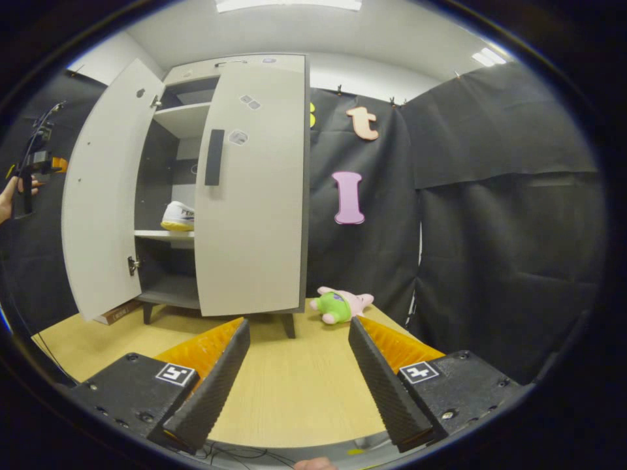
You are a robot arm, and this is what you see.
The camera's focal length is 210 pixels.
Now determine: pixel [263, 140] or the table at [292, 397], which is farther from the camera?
pixel [263, 140]
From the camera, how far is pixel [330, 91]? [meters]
1.046
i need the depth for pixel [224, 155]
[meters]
0.407
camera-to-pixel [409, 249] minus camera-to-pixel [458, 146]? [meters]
0.374
